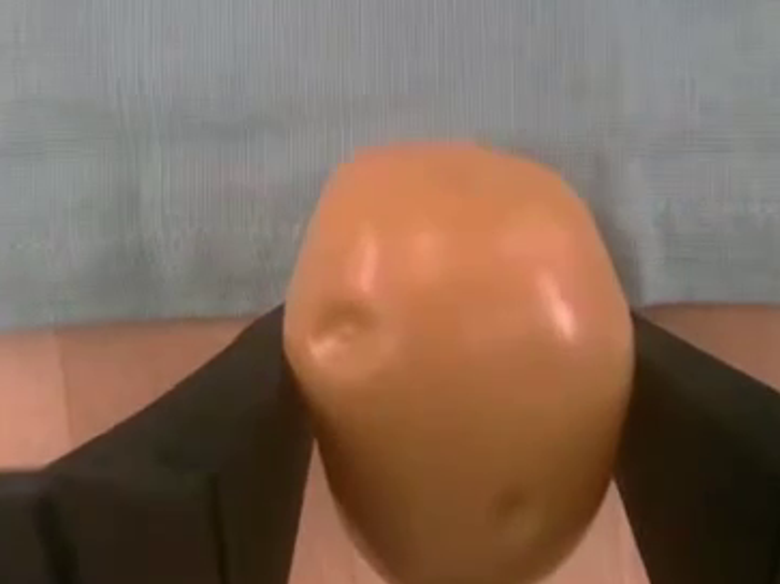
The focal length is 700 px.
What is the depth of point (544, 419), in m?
0.08
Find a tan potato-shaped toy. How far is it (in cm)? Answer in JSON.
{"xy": [458, 323], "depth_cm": 8.0}
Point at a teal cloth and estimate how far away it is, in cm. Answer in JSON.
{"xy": [56, 54], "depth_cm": 10.7}
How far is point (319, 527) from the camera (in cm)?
11.2
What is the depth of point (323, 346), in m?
0.08
